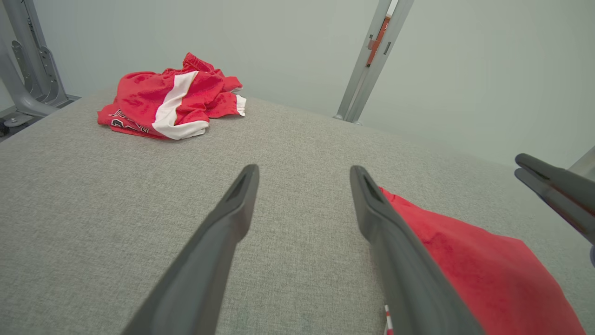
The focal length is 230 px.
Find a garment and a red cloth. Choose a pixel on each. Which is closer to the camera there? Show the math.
Garment: pixel (164, 106), depth ≈ 30.8 cm
Red cloth: pixel (509, 290), depth ≈ 19.3 cm
Compare the depths: 19.3 < 30.8
Closer: red cloth
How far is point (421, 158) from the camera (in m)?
0.41
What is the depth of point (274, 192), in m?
0.26
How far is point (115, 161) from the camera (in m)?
0.25
